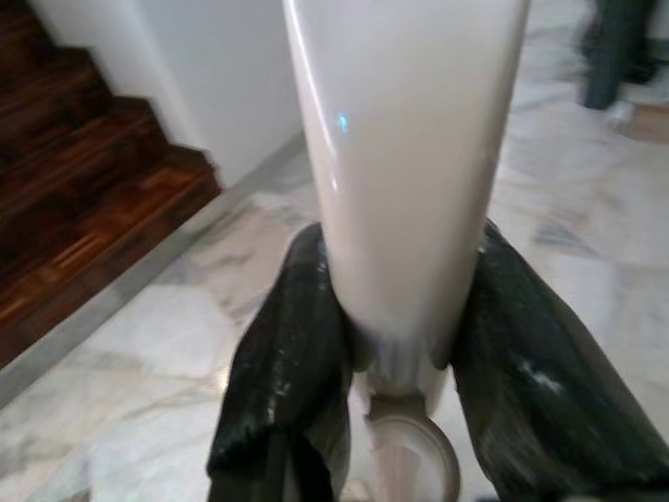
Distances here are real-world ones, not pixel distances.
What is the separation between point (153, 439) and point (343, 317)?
100.6 cm

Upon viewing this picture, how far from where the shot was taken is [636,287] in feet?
2.99

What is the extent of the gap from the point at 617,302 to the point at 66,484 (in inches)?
47.81

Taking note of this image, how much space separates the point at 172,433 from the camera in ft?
2.96

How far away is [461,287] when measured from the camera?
0.200 ft

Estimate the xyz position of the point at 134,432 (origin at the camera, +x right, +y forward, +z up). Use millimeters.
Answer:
(-440, 922, -402)

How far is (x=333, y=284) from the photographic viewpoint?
0.07 m

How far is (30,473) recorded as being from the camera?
35.87 inches

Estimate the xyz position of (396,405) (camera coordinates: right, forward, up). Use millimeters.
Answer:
(11, 77, -29)

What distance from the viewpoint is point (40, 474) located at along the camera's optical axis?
90.4 centimetres

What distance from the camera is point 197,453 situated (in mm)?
866

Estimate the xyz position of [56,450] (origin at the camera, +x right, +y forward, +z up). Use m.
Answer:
(-0.616, 0.934, -0.445)

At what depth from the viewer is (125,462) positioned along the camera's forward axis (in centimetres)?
88.2

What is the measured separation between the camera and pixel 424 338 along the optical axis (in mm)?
65

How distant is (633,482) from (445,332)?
0.04m
